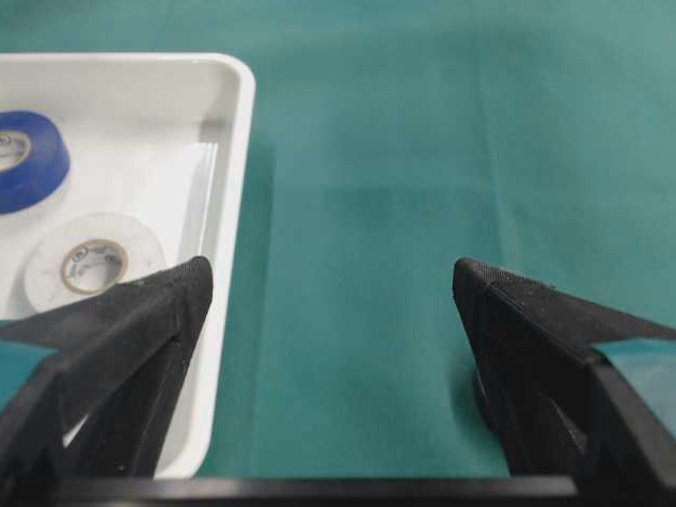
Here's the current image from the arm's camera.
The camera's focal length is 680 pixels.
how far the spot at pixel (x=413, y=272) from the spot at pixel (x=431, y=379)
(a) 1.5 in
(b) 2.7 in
(b) 2.7 in
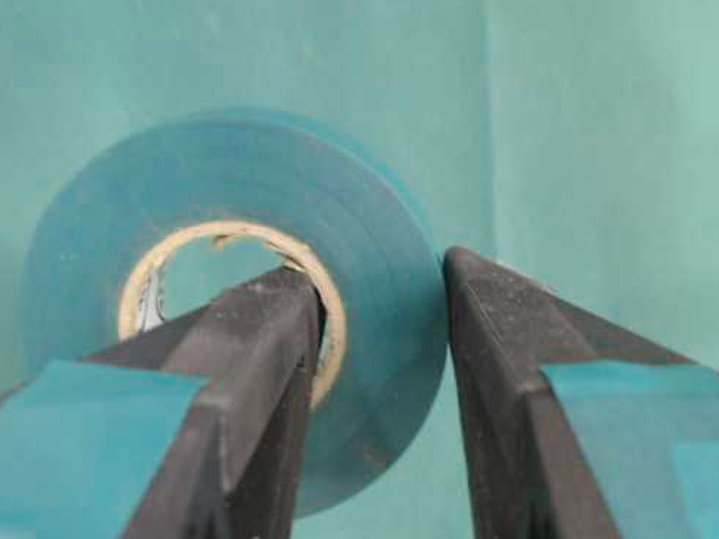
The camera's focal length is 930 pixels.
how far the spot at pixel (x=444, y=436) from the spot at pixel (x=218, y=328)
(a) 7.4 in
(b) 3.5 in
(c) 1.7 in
(a) 7.4 in
